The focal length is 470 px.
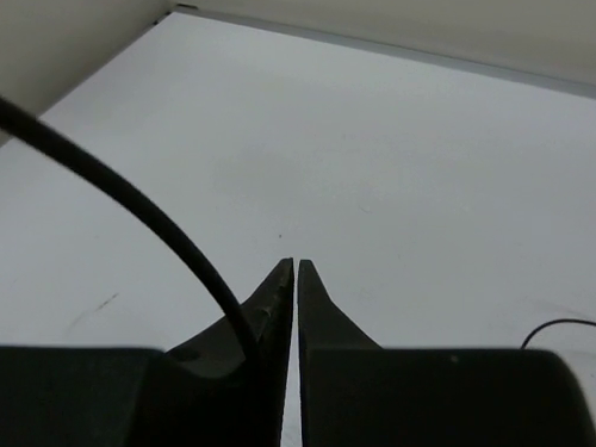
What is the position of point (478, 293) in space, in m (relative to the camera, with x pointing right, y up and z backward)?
(0.135, -0.052, -0.345)

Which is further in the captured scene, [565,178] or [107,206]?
[107,206]

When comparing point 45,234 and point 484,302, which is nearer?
point 484,302

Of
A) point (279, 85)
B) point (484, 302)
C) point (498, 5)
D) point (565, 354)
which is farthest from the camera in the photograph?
point (279, 85)

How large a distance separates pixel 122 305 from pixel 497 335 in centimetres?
30.3

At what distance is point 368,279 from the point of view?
37.2 cm

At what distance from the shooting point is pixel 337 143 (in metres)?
0.473

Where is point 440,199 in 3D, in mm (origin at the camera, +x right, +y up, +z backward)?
(124, 21, -403)

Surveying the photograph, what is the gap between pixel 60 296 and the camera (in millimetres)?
430

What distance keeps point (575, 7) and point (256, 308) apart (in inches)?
18.45

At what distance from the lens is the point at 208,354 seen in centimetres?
7.8

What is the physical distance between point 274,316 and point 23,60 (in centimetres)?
68.7

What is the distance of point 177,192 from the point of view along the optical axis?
0.480 m

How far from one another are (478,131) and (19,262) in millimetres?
466

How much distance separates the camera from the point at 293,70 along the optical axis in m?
0.565

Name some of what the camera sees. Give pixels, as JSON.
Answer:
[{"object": "cord", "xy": [98, 166]}]

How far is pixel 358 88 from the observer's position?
52.0 cm

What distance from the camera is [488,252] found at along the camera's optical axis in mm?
363
